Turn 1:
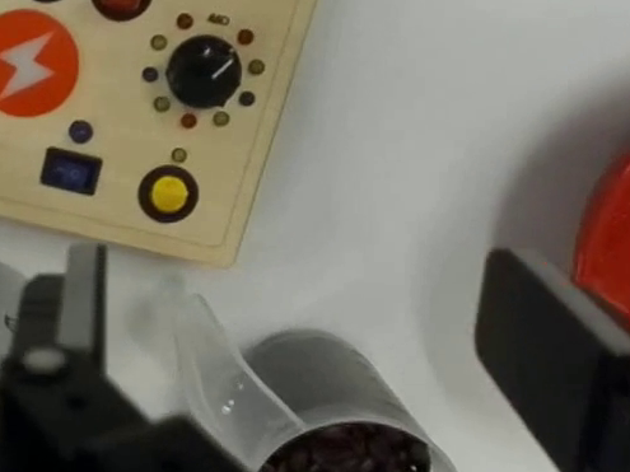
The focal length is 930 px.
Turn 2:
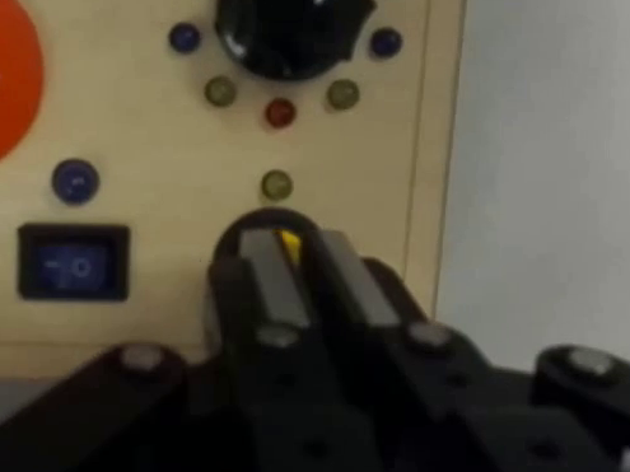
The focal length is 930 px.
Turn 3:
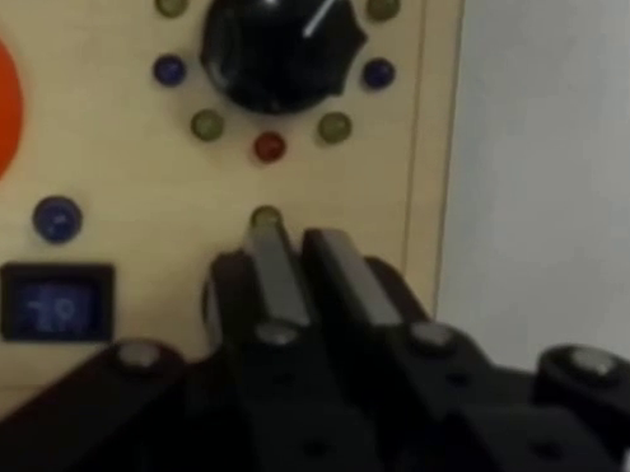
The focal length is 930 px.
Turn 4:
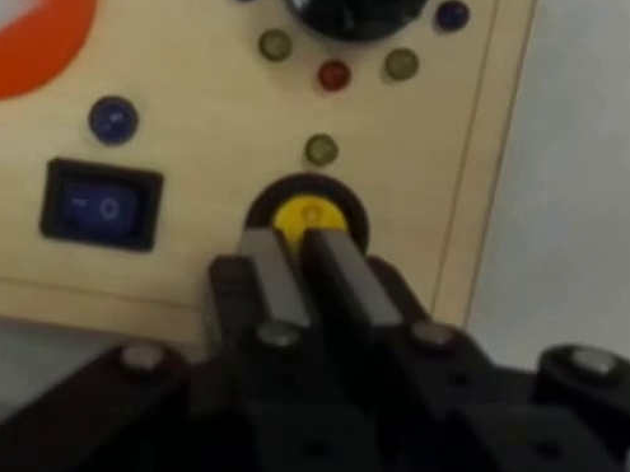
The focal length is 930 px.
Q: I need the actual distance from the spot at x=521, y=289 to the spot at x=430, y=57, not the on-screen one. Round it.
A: Roughly 0.06 m in a straight line.
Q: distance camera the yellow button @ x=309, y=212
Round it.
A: Depth: 0.17 m.
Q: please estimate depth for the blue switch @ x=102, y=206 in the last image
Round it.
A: Around 0.17 m.
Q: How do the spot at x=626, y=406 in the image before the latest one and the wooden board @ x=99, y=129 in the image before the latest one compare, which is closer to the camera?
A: It's the spot at x=626, y=406 in the image before the latest one.
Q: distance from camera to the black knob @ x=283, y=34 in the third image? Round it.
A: Roughly 0.15 m.
